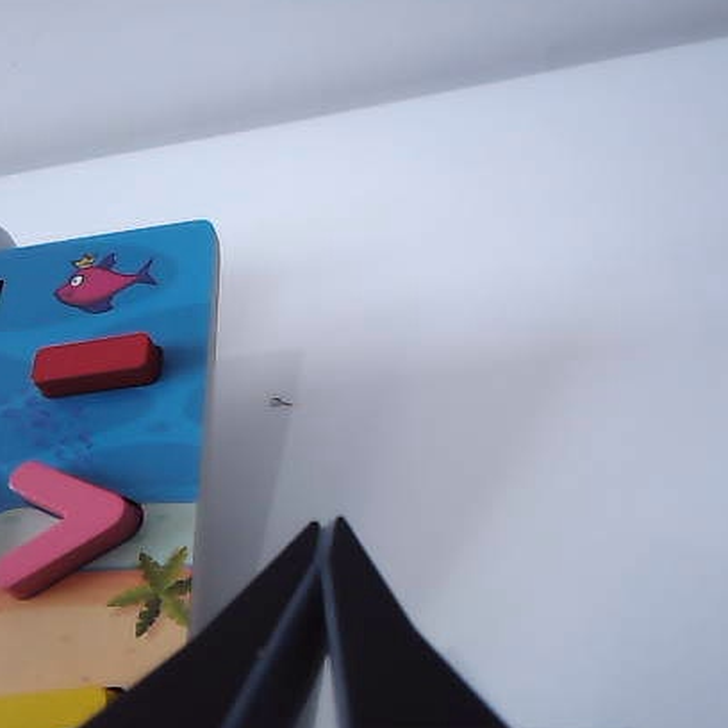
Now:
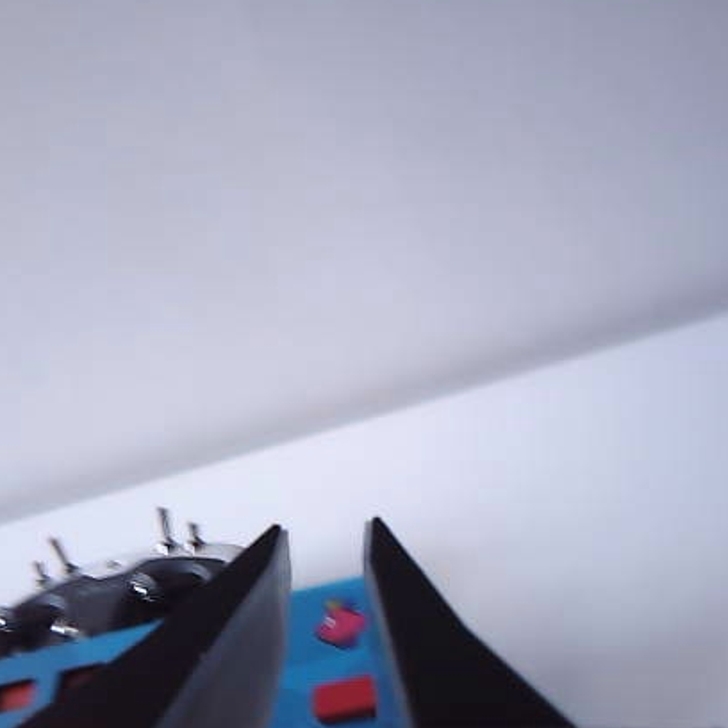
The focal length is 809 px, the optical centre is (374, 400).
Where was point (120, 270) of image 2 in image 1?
out of view
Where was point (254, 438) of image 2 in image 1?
[59, 145]
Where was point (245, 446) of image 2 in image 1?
[47, 155]
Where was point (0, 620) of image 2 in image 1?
out of view
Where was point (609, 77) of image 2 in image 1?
out of view
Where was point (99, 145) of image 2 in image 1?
out of view
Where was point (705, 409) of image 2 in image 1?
[593, 140]
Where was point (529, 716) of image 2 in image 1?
on the gripper
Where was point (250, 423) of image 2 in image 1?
[54, 125]
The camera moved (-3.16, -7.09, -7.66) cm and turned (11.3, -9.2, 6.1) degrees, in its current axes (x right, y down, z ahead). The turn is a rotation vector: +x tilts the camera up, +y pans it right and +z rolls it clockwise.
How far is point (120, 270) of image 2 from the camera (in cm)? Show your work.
In image 1: out of view, so can't triangulate
Estimated depth ~ 59.6 cm
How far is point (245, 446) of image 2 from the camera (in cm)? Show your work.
In image 1: (47, 155)
Lens distortion: small
Corrected for the turn = (47, 155) rotated by (-11.3, 9.2, -6.1) degrees = (185, 355)
Parallax in y = 355 - 446 = -91 px
Pixels from centre = 355 - 400 = -45 px
Depth = (focal length * move down - pixels from centre * move ahead) / parallax = (809 * (-7.09) - (-45) * (-7.66)) / (-91) = (-5735.81 - 344.7) / (-91) = -6080.51 / (-91) = 66.8 cm
